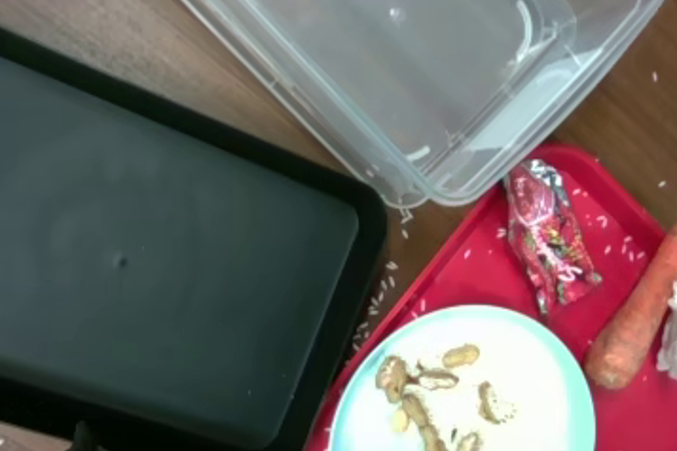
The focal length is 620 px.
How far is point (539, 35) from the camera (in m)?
0.418
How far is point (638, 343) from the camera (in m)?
0.412
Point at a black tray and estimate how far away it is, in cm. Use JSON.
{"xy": [97, 266], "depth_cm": 35.0}
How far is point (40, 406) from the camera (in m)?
0.340
